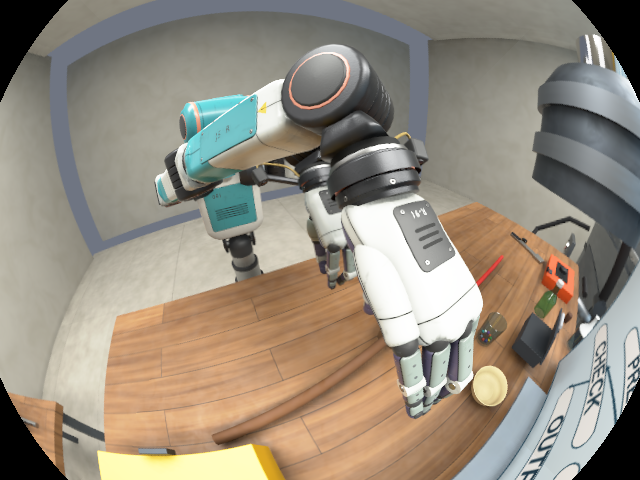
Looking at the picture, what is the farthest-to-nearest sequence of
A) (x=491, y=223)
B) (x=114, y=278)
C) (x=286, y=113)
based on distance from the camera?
(x=114, y=278), (x=491, y=223), (x=286, y=113)

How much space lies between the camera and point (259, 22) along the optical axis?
2032 millimetres

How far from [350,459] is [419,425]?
16.5cm

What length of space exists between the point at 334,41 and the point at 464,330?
4641 millimetres

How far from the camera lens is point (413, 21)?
2.011m

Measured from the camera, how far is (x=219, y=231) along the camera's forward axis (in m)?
0.691

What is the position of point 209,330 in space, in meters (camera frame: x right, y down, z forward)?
(-0.327, 0.268, 0.522)

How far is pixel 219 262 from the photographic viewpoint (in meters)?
2.028

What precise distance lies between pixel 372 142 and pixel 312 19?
4.539m

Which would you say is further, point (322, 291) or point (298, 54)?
point (298, 54)

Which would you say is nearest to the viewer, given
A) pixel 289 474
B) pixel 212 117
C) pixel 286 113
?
pixel 286 113

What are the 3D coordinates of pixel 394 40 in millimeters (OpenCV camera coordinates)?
(1720, -4606, 3053)

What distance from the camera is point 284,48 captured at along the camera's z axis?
8.189ft

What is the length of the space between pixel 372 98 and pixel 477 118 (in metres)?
4.557

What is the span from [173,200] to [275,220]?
7.690 feet

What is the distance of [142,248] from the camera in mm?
2261

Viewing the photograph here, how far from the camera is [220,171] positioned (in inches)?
8.83

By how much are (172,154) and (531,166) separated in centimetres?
439.4

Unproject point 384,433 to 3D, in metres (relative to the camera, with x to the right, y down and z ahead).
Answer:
(0.135, 0.406, 0.292)

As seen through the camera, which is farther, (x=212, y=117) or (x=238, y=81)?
(x=238, y=81)

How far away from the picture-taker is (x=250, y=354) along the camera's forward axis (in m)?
0.470

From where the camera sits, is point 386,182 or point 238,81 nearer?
point 386,182

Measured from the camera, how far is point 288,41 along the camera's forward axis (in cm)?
244.0
